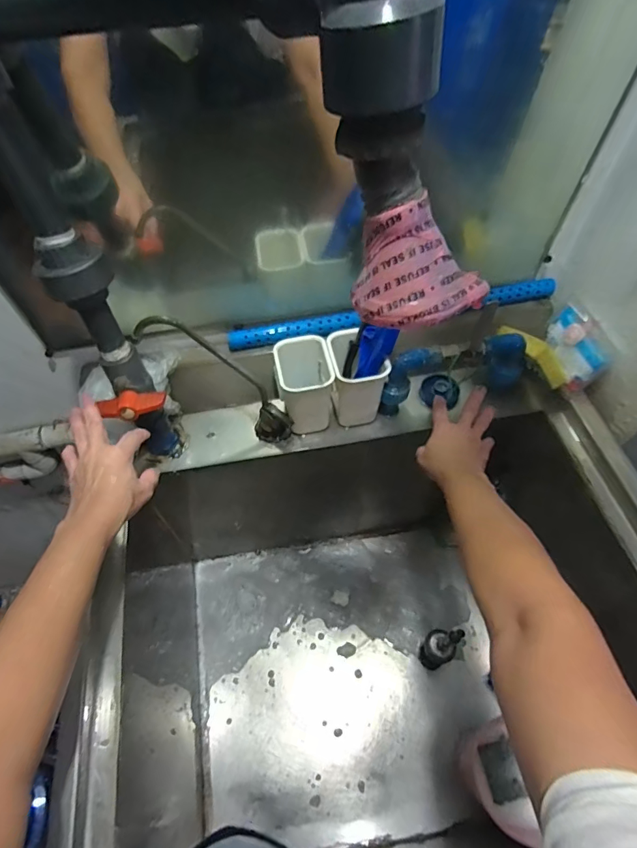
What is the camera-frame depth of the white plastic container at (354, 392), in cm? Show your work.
Opposite edges: (356, 329), (365, 425)
Actual span parallel to the image plane ≈ 13.7 cm
Span in the image = √((365 − 356)² + (425 − 329)²) = 96 px
Focal length ≈ 440 px
Depth = focal length × actual span / span in the image = 440 × 13.7 / 96 = 62.8 cm
